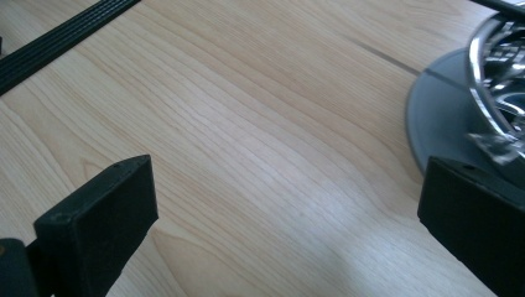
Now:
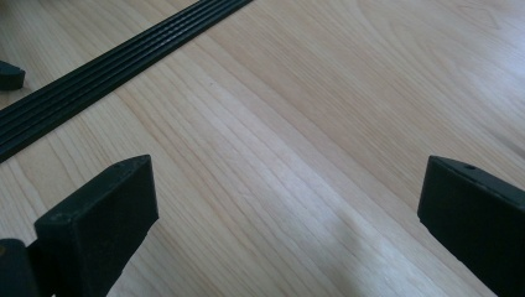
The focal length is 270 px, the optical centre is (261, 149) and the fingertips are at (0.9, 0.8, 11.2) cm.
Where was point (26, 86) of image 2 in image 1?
[4, 53]
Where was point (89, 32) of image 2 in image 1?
[51, 12]
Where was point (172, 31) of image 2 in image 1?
[115, 2]
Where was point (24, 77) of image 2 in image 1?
[1, 46]
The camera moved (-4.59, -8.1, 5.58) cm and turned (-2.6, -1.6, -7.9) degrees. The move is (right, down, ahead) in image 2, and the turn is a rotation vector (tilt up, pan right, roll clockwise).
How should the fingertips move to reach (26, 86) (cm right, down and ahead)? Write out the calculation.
Same point in image 1: (4, 53)
Lens distortion: small
Corrected for the turn = (4, 53) rotated by (2.6, 1.6, 7.9) degrees = (29, 8)
Parallax in y = 8 - 86 = -78 px
Pixels from centre = 8 - 149 = -141 px
Depth = (focal length · move down - pixels from centre · move ahead) / parallax = (270 · (-8.1) - (-141) · 5.58) / (-78) = (-2187 - (-786.78)) / (-78) = -1400.22 / (-78) = 18.0 cm
Right of the camera ≈ -15.9 cm
Down from the camera ≈ -4.2 cm
Offset = (right, down, depth) - fingertips = (-15.9, -4.2, 18.0) - (0.9, 0.8, 11.2) = (-16.8, -5.0, 6.8) cm
Would closing now pinch that exact spot? no
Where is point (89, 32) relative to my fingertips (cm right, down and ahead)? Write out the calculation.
Same point in image 1: (51, 12)
Lens distortion: small
Corrected for the turn = (51, 12) rotated by (2.6, 1.6, 7.9) degrees = (79, -28)
Parallax in y = -28 - 32 = -60 px
Pixels from centre = -28 - 149 = -177 px
Depth = (focal length · move down - pixels from centre · move ahead) / parallax = (270 · (-8.1) - (-177) · 5.58) / (-60) = (-2187 - (-987.66)) / (-60) = -1199.34 / (-60) = 20.0 cm
Right of the camera ≈ -12.9 cm
Down from the camera ≈ -8.7 cm
Offset = (right, down, depth) - fingertips = (-12.9, -8.7, 20.0) - (0.9, 0.8, 11.2) = (-13.8, -9.5, 8.8) cm
Would closing now pinch that exact spot? no
